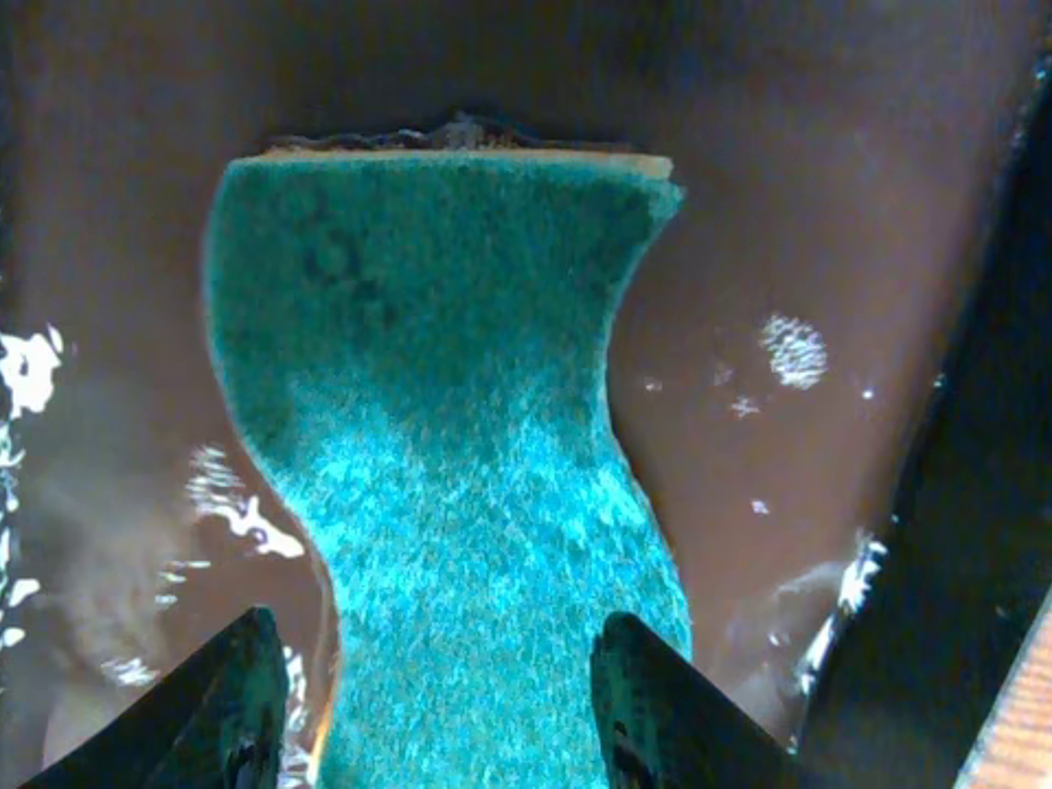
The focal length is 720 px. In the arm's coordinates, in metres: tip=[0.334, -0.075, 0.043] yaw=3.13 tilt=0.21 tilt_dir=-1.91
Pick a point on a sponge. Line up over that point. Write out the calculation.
Sponge: at (456, 375)
Going straight down, the gripper lands at: (421, 519)
Gap right in the picture ≈ 0.007 m
Gap up in the picture ≈ 0.027 m
Picture right, in the arm's axes = (cos(yaw), sin(yaw)) = (cos(3.13), sin(3.13)) = (-1.000, 0.012)
Picture up, in the arm's axes = (-sin(yaw), cos(yaw)) = (-0.012, -1.000)
Move = gap right × picture right + gap up × picture up = 0.007 × (-1.000, 0.012) + 0.027 × (-0.012, -1.000) = (-0.007, -0.027) m
Goal = tip + move = (0.334, -0.075) + (-0.007, -0.027) = (0.327, -0.102) m
Distance to move = √((-0.007)² + (-0.027)²) = 0.028 m
Lined up already (within 0.02 m)? 0.028 ≥ 0.02, so no
